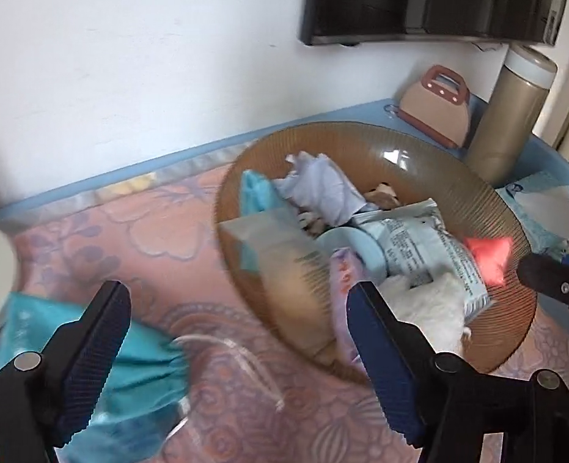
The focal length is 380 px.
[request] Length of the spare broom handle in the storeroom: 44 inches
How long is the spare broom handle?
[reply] The spare broom handle is 44 inches long.
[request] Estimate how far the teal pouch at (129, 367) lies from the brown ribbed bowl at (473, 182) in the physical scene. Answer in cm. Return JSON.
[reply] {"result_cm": 33.6}
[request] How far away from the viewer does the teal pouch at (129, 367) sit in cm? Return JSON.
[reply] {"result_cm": 21.0}
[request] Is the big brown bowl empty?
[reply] No, it's full of wrappers and other bits.
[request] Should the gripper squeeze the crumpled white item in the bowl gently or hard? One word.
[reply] Gently
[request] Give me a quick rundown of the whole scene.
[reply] A big brown bowl full of mixed wrappers and crumpled bits sits on a pink patterned surface with a blue edge against a white wall. A teal crumpled item with white loops lies to the left, and a metallic cylinder stands behind the bowl on the right. Black gripper fingers show along the bottom and right of the frame.
